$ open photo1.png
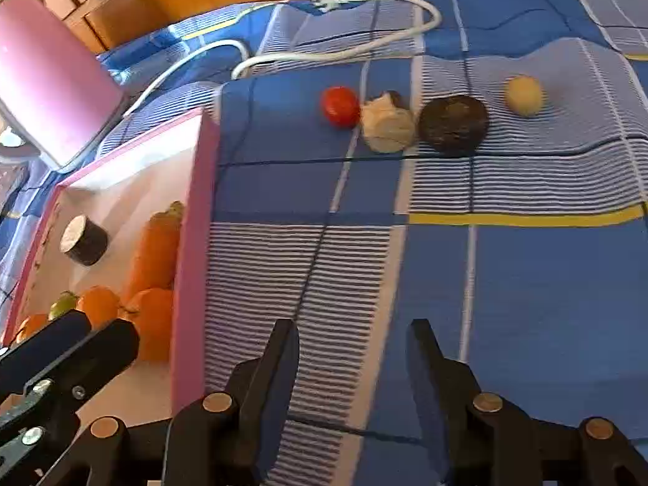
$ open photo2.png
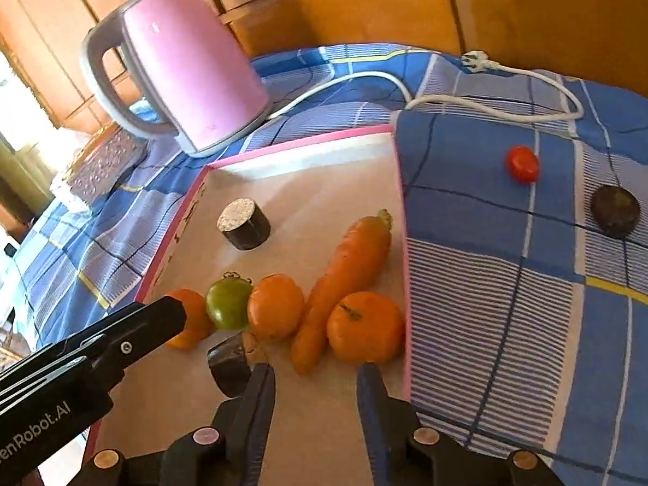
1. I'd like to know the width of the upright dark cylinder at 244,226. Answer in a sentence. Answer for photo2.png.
The physical width of the upright dark cylinder at 244,226 comes out to 3.4 cm.
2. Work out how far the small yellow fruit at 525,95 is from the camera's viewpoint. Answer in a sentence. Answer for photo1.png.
Relative to the camera, the small yellow fruit at 525,95 sits at a depth of 20.4 cm.
